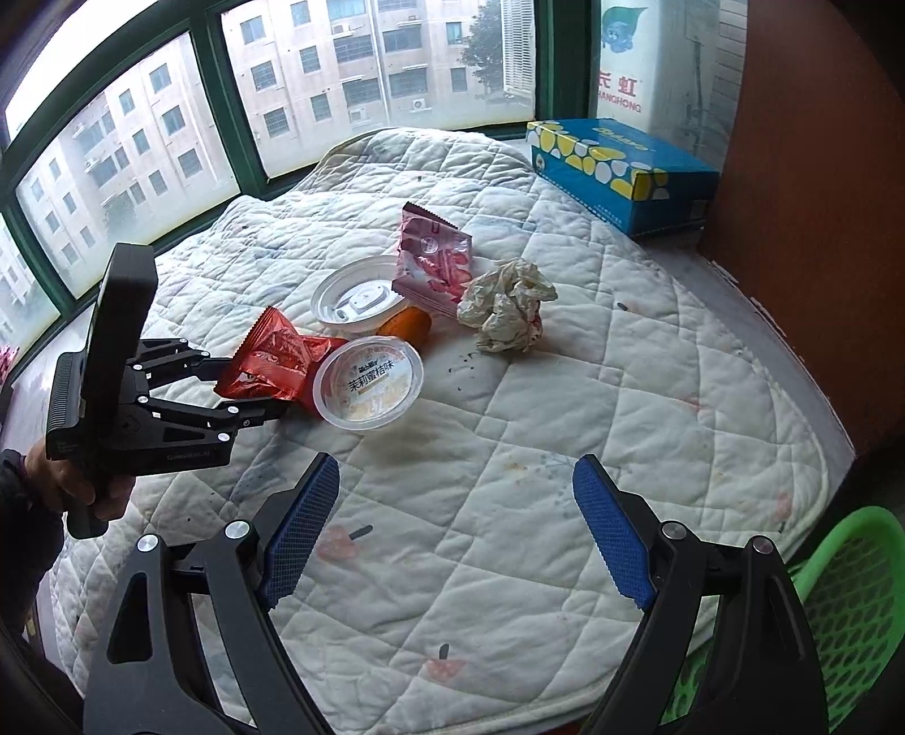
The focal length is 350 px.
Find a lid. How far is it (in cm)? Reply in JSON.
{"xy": [372, 379], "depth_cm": 21.8}
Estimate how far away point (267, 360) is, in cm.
22.4
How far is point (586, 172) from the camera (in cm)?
33.0
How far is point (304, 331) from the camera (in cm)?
28.2
